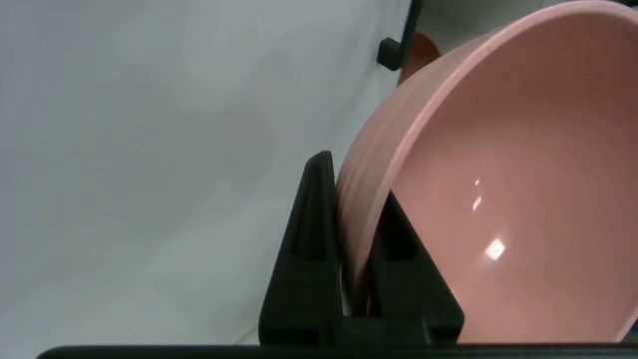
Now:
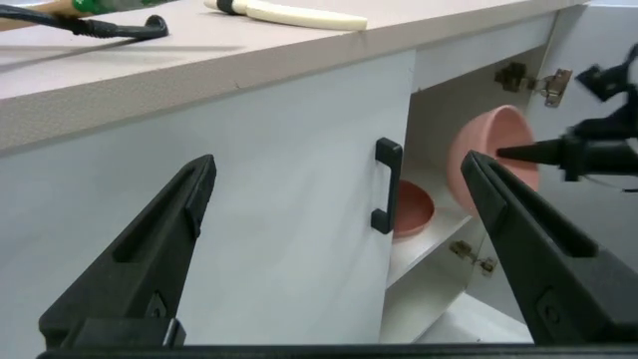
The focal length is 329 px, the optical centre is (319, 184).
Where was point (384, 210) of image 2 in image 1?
[397, 40]
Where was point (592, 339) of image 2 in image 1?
on the gripper
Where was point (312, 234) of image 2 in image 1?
[303, 61]
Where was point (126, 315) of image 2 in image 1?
on the gripper
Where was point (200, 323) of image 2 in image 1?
[159, 164]
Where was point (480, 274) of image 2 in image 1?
hidden
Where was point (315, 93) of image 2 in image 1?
out of view
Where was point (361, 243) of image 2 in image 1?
[361, 85]
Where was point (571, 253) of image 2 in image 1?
on the gripper
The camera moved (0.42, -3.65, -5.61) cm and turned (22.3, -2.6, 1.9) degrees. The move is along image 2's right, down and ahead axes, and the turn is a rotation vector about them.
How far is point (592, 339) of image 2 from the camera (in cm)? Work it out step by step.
Match in image 1: it moves with the camera, so can't triangulate
Depth ~ 6.9 cm
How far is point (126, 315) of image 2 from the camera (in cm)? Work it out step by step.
Match in image 1: it moves with the camera, so can't triangulate
Depth ~ 6.5 cm
